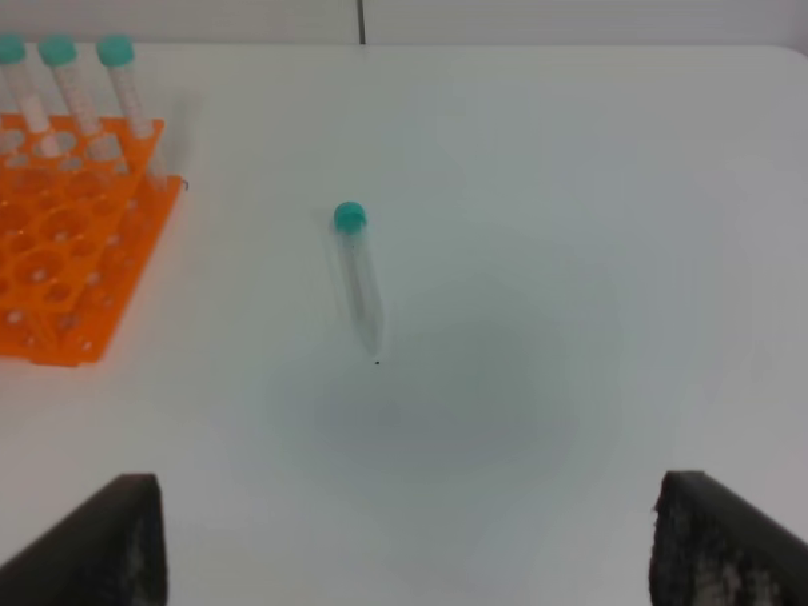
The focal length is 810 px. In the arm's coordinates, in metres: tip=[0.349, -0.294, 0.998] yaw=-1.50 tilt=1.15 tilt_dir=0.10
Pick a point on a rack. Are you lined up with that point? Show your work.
Rack: at (34, 260)
Spot straight below the gripper: below the image
Error right in the image ≈ -0.202 m
Error up in the image ≈ 0.284 m
Image right, in the arm's axes = (cos(yaw), sin(yaw)) = (cos(-1.50), sin(-1.50)) = (0.071, -0.997)
Image up, in the arm's axes = (-sin(yaw), cos(yaw)) = (0.997, 0.071)
Move = error right × image right + error up × image up = -0.202 × (0.071, -0.997) + 0.284 × (0.997, 0.071) = (0.269, 0.222) m
Target = tip + move = (0.349, -0.294) + (0.269, 0.222) = (0.618, -0.072) m
Distance to move = √(0.269² + 0.222²) = 0.349 m
Lined up (within 0.02 m)? 0.349 ≥ 0.02, so no
